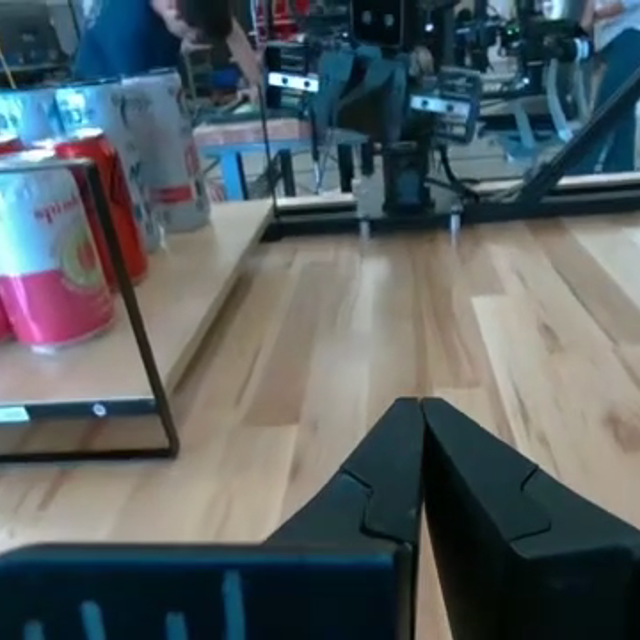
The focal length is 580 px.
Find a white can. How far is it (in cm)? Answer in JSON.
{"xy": [159, 118], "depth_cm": 55.9}
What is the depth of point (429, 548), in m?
0.27
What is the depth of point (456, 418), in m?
0.09
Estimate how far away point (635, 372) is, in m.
0.39
